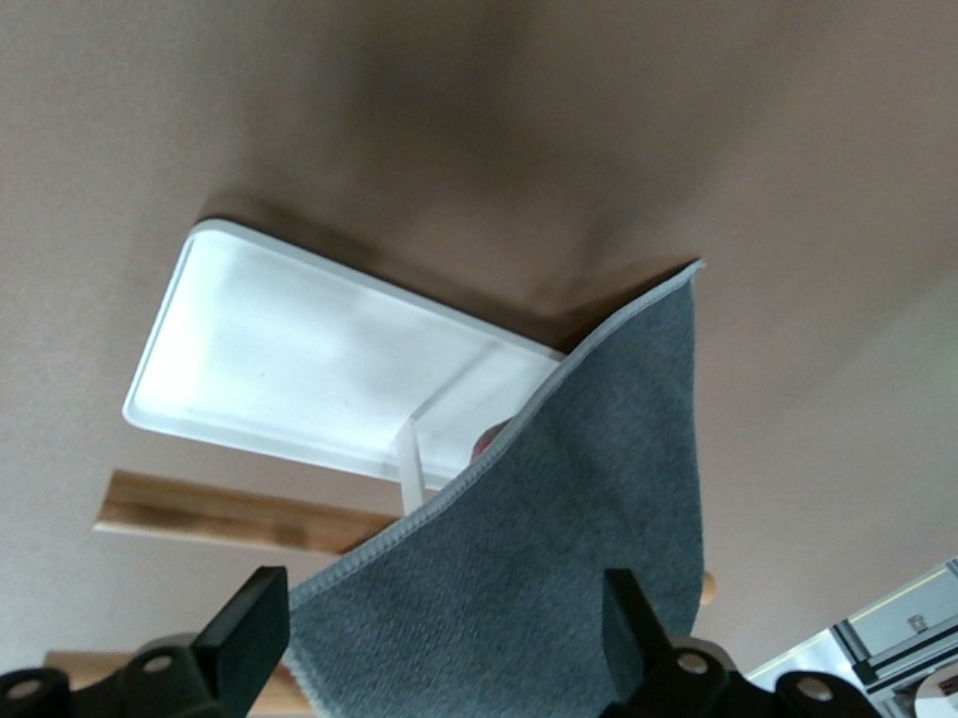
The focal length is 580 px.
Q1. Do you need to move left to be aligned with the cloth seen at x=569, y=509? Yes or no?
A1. no

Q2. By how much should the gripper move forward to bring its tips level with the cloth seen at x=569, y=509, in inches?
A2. The cloth seen at x=569, y=509 is 1.9 inches ahead.

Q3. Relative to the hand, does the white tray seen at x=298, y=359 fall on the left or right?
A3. Left, as far as I can tell.

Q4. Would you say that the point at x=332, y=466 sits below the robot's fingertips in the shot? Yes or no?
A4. No.

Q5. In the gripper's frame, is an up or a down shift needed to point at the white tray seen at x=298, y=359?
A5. It's up.

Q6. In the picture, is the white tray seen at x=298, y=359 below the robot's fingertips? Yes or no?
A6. No.

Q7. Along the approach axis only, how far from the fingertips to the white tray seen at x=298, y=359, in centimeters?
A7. Estimated 8.8 centimeters.

